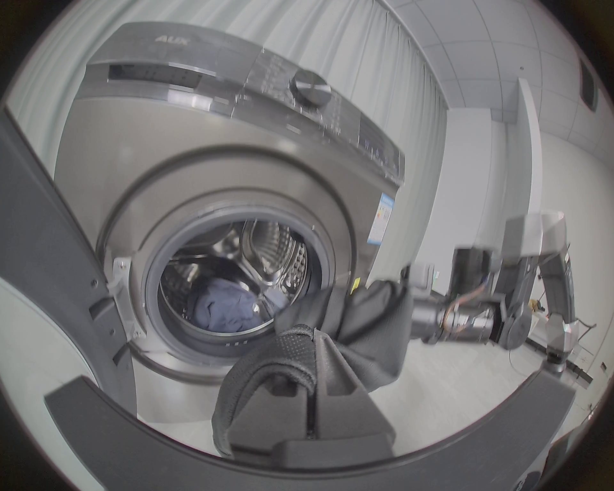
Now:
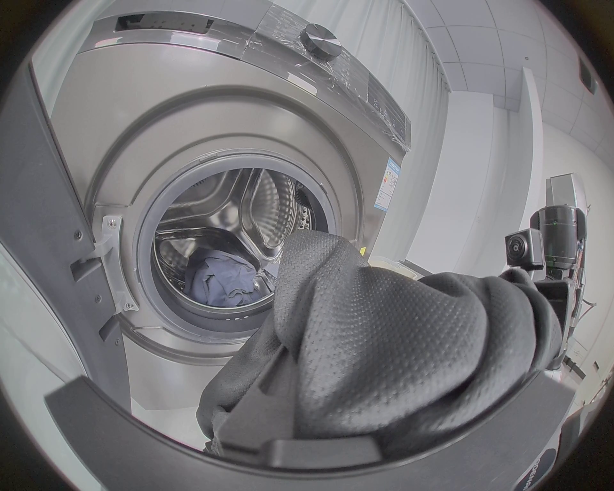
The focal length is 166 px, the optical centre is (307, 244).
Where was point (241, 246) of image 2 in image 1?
[242, 272]
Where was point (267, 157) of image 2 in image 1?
[263, 209]
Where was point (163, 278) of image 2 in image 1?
[168, 307]
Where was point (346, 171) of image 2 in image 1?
[339, 213]
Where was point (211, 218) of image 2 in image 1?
[214, 246]
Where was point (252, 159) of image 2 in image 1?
[249, 212]
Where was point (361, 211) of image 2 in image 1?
[354, 247]
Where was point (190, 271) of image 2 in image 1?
[193, 296]
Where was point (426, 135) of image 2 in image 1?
[425, 155]
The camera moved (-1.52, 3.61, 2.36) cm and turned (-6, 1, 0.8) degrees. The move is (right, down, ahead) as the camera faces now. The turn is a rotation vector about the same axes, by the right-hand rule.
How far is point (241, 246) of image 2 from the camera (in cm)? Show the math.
In image 1: (242, 272)
Lens distortion: small
Without the rotation = (242, 272) rotated by (6, -1, -0.8) degrees = (240, 255)
Disparity in y = 255 - 246 = 9 px, too small to triangulate
Estimated depth: about 51.1 cm
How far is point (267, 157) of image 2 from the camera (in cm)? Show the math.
In image 1: (263, 209)
Lens distortion: too large to triangulate
Estimated depth: about 18.2 cm
